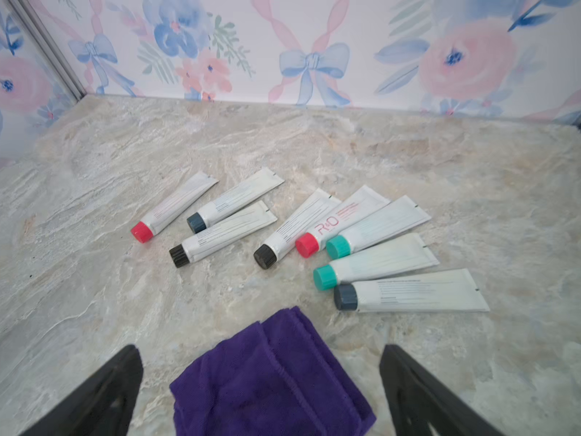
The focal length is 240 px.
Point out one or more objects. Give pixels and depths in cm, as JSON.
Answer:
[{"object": "folded purple cloth", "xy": [271, 377], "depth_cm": 25.8}]

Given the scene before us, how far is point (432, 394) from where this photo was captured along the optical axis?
6.8 cm

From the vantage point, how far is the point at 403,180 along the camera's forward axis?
1.393 feet

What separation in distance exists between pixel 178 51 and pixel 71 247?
43.4 cm

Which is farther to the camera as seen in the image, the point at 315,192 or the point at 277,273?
the point at 315,192

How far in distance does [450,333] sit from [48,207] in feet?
2.11

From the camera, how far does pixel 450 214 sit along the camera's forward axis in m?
0.38

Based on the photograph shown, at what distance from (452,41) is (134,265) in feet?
2.00

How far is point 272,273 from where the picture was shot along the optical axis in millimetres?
331

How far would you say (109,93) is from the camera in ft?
2.08

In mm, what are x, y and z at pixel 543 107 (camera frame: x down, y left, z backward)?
(-182, -444, -477)

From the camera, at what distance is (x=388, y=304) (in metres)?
0.30

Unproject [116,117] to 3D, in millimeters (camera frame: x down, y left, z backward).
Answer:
(-232, 432, -566)

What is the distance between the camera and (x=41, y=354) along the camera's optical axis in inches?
10.87

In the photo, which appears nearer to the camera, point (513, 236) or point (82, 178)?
point (513, 236)

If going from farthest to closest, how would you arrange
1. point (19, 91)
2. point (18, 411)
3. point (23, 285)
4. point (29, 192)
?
point (19, 91), point (29, 192), point (23, 285), point (18, 411)

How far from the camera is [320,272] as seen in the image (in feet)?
1.02

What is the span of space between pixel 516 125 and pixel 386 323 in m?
0.46
